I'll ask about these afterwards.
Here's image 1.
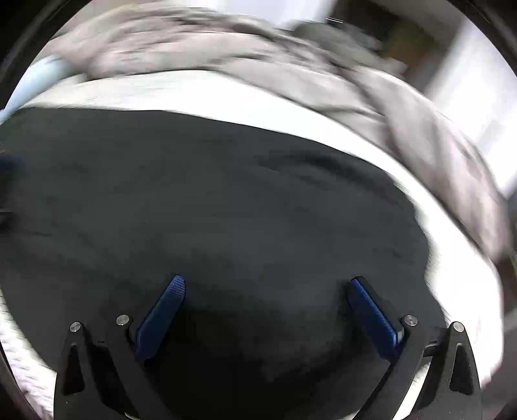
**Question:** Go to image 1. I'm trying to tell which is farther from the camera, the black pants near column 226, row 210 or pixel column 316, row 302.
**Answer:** the black pants near column 226, row 210

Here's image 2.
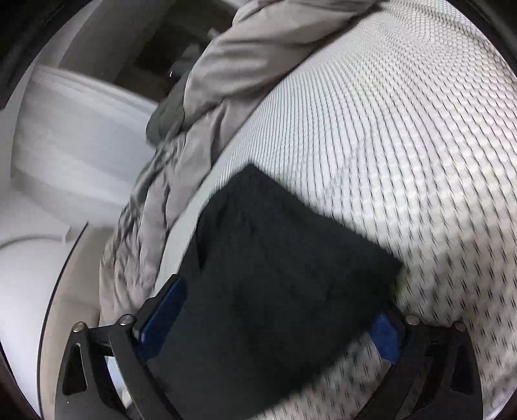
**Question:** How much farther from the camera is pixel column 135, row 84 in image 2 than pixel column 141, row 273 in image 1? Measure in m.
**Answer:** 2.029 m

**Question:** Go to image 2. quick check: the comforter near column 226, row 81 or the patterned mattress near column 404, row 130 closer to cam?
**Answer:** the patterned mattress

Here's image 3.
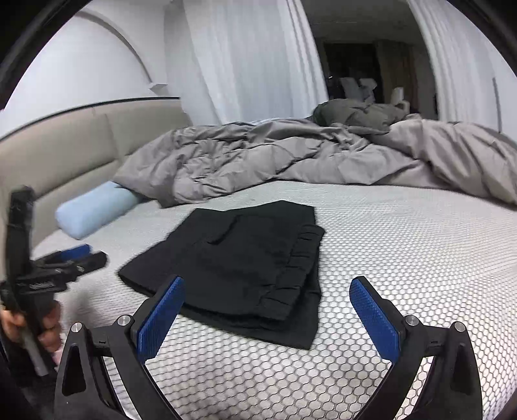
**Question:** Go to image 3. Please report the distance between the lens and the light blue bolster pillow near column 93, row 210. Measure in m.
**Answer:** 0.595 m

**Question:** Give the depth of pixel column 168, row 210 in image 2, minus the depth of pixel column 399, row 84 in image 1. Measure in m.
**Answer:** 0.294 m

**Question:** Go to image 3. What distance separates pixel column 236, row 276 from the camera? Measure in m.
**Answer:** 0.250 m

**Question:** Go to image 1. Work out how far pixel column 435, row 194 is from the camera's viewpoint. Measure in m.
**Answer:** 0.369 m

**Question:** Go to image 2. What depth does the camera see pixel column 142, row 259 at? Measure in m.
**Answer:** 0.666 m

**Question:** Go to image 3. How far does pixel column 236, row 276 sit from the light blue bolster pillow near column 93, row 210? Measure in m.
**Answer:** 0.756 m

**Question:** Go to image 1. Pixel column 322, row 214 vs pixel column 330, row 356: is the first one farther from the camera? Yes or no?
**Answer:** yes

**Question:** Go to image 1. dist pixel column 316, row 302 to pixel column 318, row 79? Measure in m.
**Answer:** 0.506 m

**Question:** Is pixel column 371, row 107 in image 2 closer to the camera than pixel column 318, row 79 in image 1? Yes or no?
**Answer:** yes

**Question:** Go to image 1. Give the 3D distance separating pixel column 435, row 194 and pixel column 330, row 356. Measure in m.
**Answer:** 0.504 m

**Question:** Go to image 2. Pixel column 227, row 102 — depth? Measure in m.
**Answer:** 0.419 m

